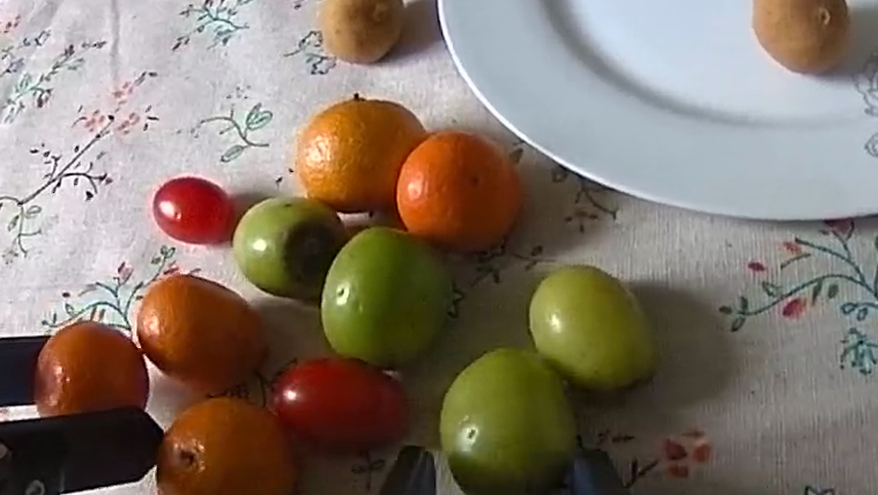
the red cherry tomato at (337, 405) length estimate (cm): 3
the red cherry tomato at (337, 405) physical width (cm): 2
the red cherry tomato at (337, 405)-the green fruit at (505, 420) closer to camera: green fruit
